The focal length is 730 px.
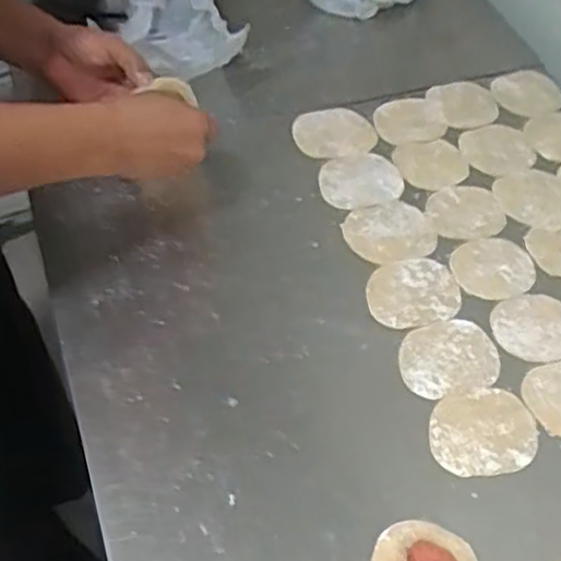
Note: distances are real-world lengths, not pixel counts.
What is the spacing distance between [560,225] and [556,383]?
182 millimetres

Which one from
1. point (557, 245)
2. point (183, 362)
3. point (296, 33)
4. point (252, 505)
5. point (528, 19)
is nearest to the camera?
point (252, 505)

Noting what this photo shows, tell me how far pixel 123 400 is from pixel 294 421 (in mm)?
139

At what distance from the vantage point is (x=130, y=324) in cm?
65.3

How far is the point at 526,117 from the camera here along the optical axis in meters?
0.806

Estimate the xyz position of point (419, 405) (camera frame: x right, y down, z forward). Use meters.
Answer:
(0.115, 0.103, 0.589)

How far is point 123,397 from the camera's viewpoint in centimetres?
60.4

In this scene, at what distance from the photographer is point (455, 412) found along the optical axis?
0.581 metres

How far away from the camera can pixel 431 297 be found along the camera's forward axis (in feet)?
2.174

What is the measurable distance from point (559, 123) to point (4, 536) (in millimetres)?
854

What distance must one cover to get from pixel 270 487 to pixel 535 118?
507mm

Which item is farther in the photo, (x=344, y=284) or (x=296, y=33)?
(x=296, y=33)

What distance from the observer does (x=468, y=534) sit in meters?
0.514

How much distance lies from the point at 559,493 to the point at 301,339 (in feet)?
0.809

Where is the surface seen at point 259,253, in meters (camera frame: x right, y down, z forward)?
(-0.018, -0.023, 0.698)

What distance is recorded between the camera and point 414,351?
0.620 metres

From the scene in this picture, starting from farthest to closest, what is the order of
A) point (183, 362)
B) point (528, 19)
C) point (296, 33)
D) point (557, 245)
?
point (528, 19) → point (296, 33) → point (557, 245) → point (183, 362)

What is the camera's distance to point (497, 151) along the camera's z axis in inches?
30.42

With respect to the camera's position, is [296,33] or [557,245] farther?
[296,33]

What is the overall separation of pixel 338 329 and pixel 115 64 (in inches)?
12.96

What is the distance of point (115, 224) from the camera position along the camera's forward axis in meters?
0.743

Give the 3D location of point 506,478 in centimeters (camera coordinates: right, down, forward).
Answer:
(17.6, 15.3, 54.3)

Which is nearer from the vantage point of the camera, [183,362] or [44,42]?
[183,362]
